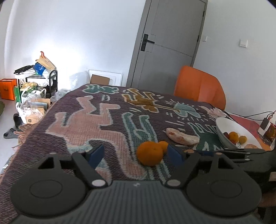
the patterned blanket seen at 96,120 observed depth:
273 mm
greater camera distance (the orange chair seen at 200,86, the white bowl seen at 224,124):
the orange chair
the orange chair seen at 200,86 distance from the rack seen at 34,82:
1889 mm
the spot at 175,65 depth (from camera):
1645 mm
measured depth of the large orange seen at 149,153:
187 mm
